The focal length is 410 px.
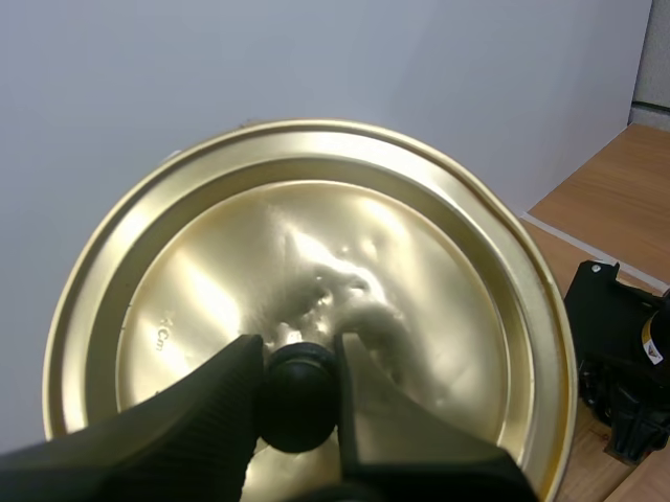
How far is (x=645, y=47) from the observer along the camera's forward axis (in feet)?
1.967

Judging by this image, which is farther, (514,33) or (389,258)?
(514,33)

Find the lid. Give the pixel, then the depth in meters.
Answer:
[315,263], 0.143 meters

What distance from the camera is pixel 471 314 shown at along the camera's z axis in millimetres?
141

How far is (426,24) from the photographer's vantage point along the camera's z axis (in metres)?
0.369

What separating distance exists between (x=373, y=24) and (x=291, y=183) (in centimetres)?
25.9

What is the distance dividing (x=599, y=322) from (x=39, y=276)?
16.93 inches

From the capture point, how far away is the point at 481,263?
5.49 inches

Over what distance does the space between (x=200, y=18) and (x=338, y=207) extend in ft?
0.678

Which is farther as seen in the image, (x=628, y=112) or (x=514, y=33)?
(x=628, y=112)

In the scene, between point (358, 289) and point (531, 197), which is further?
point (531, 197)

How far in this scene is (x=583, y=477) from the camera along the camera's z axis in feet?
1.304

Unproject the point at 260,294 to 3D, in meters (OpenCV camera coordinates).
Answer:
(-0.029, 0.016, 0.142)

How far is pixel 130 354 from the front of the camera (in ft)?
0.481

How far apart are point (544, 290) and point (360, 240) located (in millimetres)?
64

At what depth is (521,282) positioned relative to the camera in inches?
5.30

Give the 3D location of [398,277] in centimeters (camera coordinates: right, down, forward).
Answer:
(1.9, 1.0, 14.1)

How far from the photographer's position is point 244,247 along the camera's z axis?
0.145m
